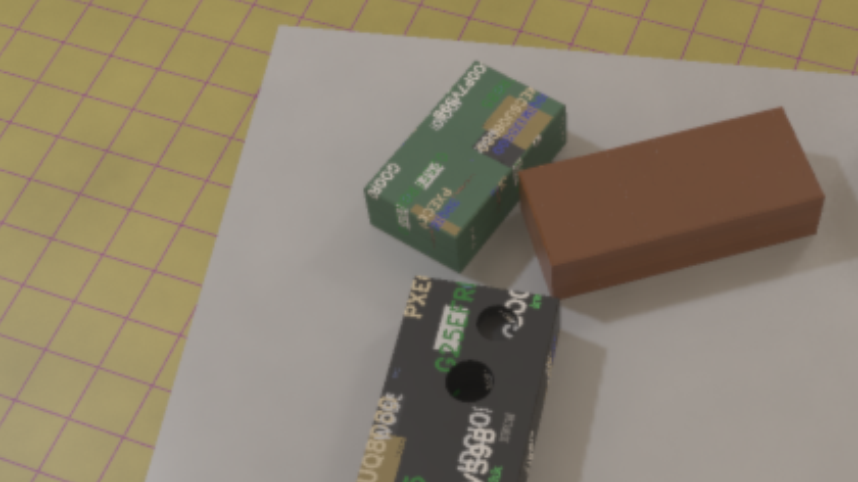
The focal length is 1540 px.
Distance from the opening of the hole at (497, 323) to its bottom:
0.007 meters
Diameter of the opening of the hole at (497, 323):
0.016 meters
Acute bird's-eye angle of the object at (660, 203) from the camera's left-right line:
14 degrees
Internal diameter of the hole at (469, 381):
0.018 meters
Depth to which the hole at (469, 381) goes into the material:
0.019 meters
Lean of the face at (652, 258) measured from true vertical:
0 degrees
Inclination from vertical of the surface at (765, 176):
90 degrees
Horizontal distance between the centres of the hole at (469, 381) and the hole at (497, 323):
0.026 meters
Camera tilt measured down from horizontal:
55 degrees
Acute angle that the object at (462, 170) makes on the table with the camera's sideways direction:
54 degrees
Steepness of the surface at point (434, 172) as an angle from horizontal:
0 degrees
